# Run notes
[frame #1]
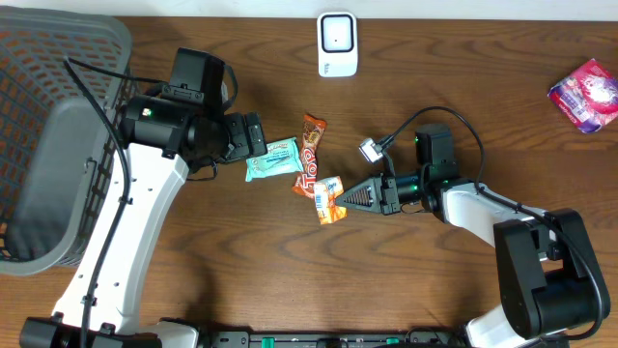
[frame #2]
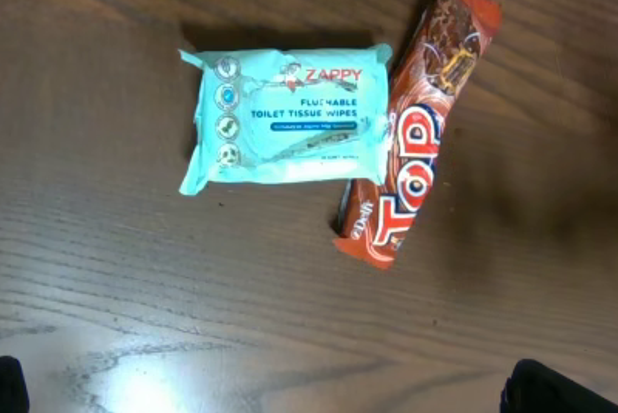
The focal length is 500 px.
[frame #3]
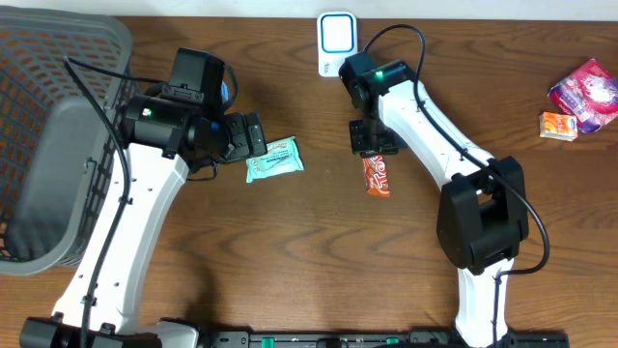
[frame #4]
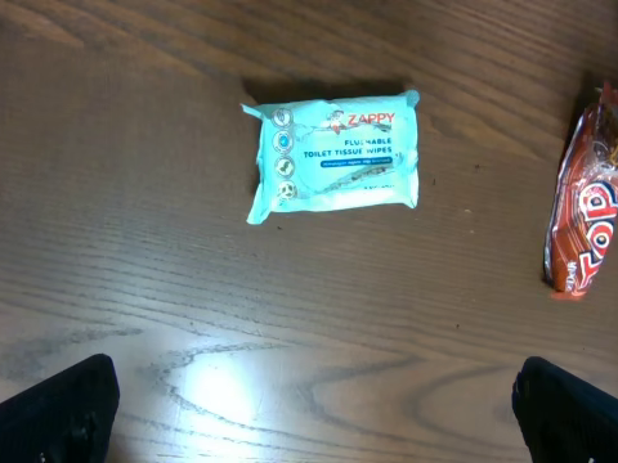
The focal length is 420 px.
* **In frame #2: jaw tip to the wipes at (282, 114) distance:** 7.8 inches
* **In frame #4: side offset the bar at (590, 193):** 8.8 inches right
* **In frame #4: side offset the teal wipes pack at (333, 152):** 0.5 inches right
